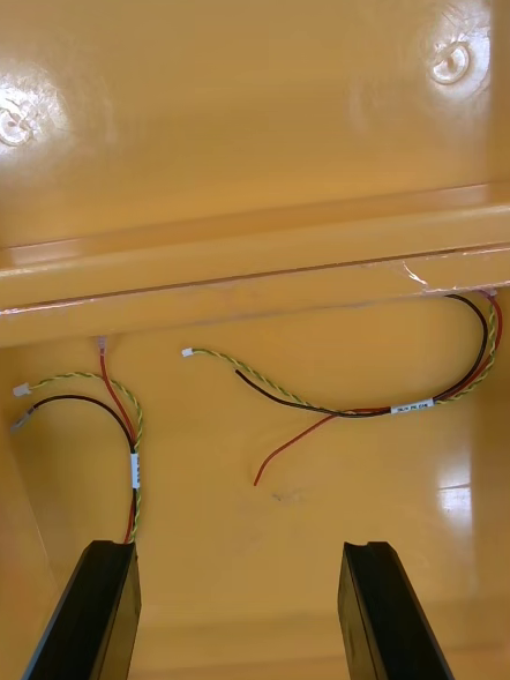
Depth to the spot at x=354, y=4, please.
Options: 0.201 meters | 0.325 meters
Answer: 0.201 meters
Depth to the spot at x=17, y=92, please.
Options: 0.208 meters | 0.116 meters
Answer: 0.208 meters
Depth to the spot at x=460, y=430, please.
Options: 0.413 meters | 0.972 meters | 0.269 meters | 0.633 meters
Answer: 0.269 meters
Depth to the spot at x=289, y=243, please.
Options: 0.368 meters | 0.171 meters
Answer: 0.171 meters
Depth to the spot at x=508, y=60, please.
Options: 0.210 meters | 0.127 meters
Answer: 0.210 meters
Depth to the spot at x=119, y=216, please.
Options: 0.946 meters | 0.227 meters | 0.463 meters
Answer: 0.227 meters
